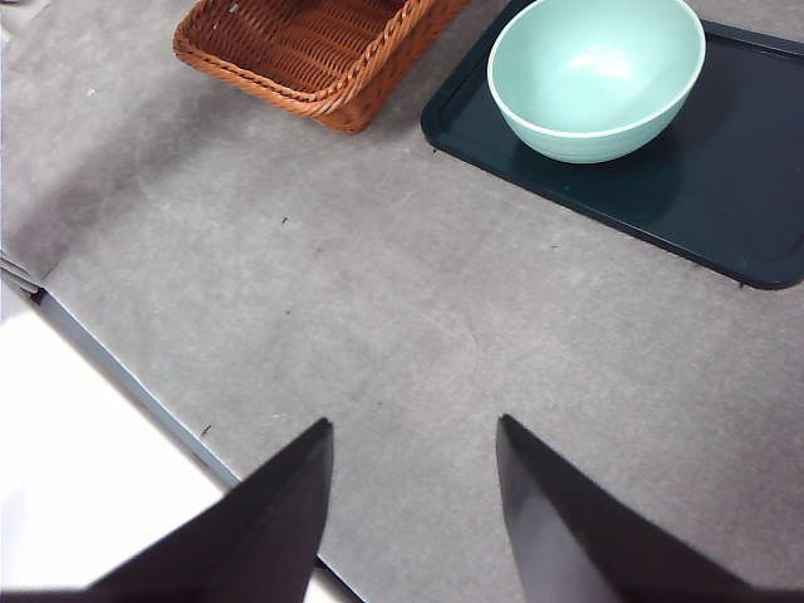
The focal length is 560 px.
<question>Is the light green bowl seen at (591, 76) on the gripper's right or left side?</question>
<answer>right</answer>
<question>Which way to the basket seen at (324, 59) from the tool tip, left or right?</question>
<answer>left</answer>
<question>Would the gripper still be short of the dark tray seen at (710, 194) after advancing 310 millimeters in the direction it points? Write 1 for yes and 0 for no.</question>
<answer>0</answer>
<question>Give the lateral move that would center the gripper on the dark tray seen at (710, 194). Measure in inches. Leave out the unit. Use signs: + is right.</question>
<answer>6.9</answer>
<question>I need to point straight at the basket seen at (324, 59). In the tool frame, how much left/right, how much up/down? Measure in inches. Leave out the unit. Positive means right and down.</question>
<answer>(-2.8, -3.4)</answer>
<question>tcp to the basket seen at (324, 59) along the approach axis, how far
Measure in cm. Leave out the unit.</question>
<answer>40.6</answer>
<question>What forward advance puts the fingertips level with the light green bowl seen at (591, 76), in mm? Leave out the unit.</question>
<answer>307</answer>
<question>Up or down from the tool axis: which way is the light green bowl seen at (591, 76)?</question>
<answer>up</answer>
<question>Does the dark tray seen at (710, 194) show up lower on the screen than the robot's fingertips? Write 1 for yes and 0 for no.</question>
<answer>0</answer>
